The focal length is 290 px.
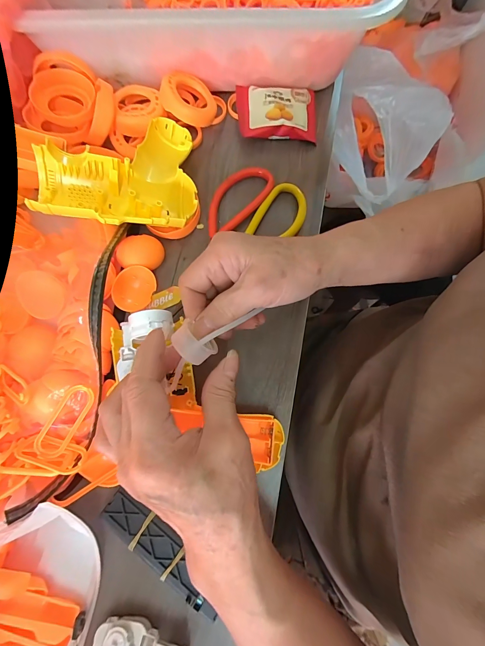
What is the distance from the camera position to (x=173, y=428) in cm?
14.5

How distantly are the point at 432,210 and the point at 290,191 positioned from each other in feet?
0.428

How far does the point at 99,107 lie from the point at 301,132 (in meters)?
0.202

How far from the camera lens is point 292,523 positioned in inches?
11.29

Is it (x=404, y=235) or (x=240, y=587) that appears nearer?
(x=240, y=587)

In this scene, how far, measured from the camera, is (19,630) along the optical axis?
200mm

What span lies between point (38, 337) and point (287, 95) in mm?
347

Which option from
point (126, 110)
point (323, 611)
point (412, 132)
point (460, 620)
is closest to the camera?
point (460, 620)

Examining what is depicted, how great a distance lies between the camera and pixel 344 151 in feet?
1.438

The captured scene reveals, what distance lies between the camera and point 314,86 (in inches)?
12.61

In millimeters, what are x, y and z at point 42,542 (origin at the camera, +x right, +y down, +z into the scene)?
(-162, 178, 231)

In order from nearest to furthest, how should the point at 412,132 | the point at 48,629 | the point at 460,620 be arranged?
1. the point at 460,620
2. the point at 48,629
3. the point at 412,132

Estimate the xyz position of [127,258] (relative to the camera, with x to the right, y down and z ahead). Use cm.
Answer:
(-10.7, -6.0, 26.5)

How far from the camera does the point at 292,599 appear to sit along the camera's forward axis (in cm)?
16.1

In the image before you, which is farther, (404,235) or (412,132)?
(412,132)

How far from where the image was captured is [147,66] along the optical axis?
0.294 meters

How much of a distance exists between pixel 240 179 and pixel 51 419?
0.277 m

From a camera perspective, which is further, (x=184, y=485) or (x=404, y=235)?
(x=404, y=235)

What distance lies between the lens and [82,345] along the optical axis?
0.752 feet

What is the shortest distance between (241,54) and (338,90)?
0.119 metres

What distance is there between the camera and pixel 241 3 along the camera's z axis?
1.005ft

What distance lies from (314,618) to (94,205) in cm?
34.9

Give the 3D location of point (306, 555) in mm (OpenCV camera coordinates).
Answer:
(63, 228, 280)
